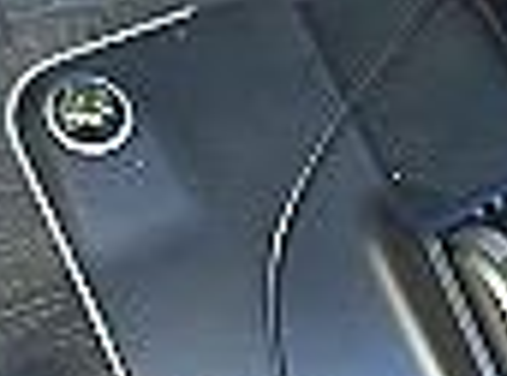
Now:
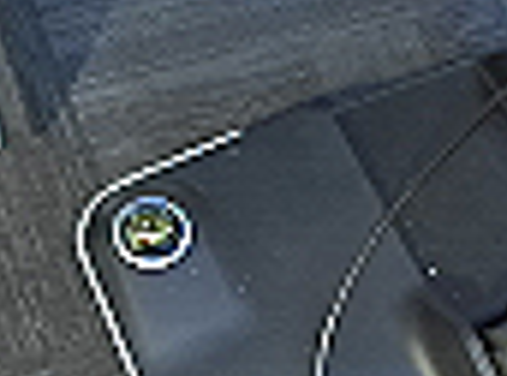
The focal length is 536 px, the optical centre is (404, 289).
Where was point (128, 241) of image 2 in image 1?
[62, 120]
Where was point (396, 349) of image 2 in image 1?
[354, 251]
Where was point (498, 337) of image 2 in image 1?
[457, 238]
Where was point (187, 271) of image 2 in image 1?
[129, 159]
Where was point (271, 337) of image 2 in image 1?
[222, 233]
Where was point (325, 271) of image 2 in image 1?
[281, 167]
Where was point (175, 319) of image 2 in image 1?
[118, 210]
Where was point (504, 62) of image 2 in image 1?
out of view
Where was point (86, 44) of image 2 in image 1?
out of view
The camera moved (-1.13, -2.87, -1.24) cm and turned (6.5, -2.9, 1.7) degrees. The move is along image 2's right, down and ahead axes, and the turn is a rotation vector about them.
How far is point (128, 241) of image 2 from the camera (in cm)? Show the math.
Match in image 1: (62, 120)
Lens distortion: small
Without the rotation = (62, 120) rotated by (-6.5, 2.9, -1.7) degrees = (104, 198)
Parallax in y = 198 − 241 = -43 px
Pixels from centre = 198 − 289 = -91 px
Depth = (focal length × move down − pixels from centre × move ahead) / parallax = (536 × (-2.87) − (-91) × (-1.24)) / (-43) = (-1538.32 − 112.84) / (-43) = -1651.16 / (-43) = 38.4 cm
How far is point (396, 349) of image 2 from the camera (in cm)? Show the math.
Match in image 1: (354, 251)
Lens distortion: small
Without the rotation = (354, 251) rotated by (-6.5, 2.9, -1.7) degrees = (381, 313)
Parallax in y = 313 − 349 = -36 px
Pixels from centre = 313 − 289 = 24 px
Depth = (focal length × move down − pixels from centre × move ahead) / parallax = (536 × (-2.87) − 24 × (-1.24)) / (-36) = (-1538.32 − (-29.76)) / (-36) = -1508.56 / (-36) = 41.9 cm
